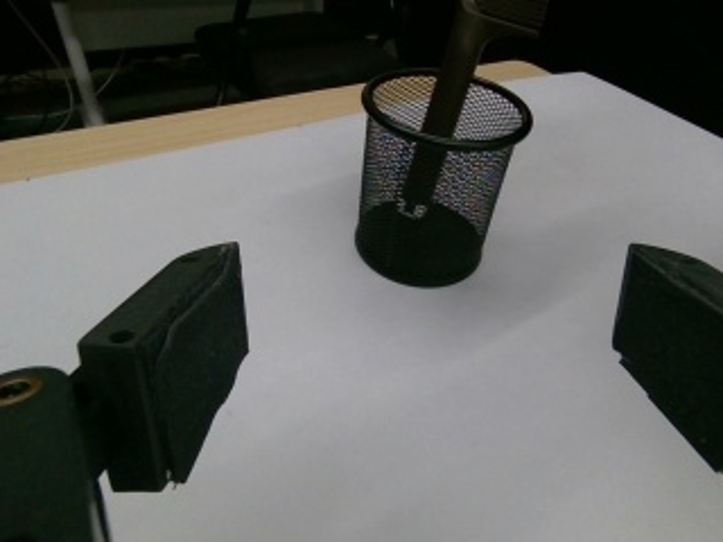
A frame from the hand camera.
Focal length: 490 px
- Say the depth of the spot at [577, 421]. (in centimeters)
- It's 23.1 centimeters away.
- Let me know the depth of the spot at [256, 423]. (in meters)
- The spot at [256, 423] sits about 0.220 meters away.
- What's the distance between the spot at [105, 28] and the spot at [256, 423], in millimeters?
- Estimated: 1554 millimeters.
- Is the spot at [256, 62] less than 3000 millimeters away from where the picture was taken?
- yep
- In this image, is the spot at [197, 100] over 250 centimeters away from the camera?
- nope
